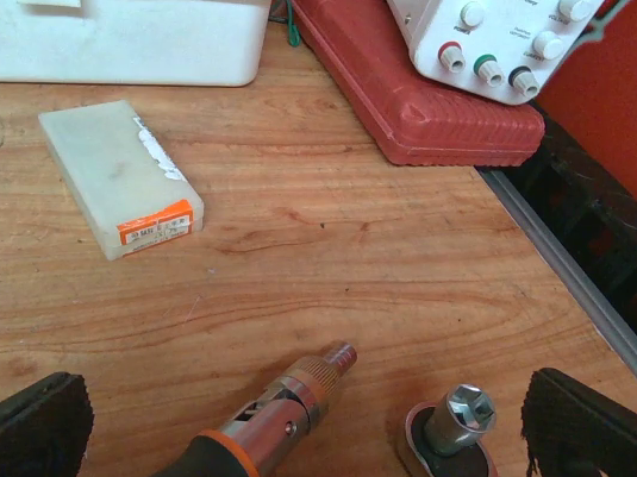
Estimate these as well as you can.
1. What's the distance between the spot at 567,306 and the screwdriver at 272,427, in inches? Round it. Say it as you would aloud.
Seven inches.
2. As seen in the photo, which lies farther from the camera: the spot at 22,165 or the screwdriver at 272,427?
The spot at 22,165.
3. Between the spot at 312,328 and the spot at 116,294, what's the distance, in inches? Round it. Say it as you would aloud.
Three inches.
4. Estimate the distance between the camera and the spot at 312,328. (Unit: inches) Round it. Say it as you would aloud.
Eight inches.
